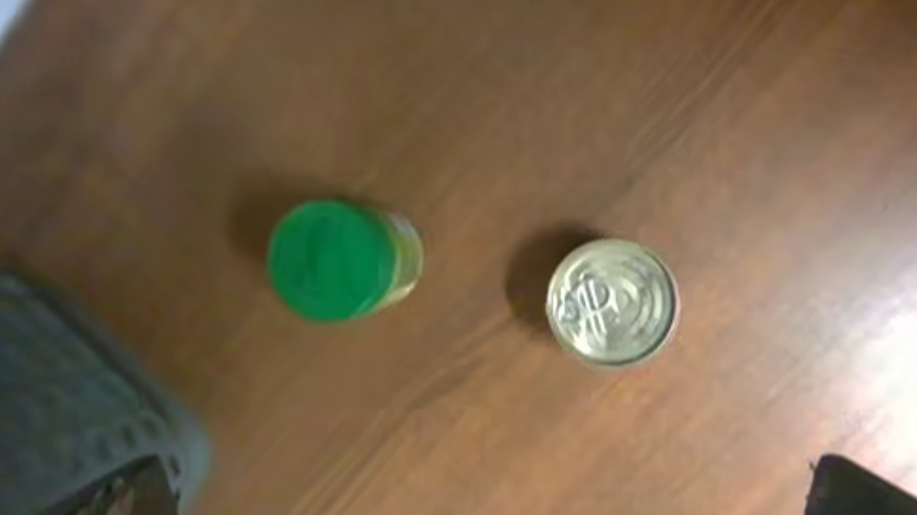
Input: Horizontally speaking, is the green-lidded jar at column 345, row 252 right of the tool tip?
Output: No.
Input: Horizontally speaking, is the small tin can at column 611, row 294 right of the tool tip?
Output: Yes.
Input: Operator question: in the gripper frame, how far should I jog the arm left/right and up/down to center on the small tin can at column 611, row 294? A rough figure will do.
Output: It's 7 centimetres right and 10 centimetres down.
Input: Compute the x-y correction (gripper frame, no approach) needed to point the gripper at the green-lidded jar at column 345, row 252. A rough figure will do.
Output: It's 8 centimetres left and 6 centimetres down.
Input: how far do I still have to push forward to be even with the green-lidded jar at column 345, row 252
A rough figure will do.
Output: It's 23 centimetres.
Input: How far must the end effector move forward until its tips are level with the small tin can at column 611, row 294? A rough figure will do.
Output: Around 25 centimetres forward.
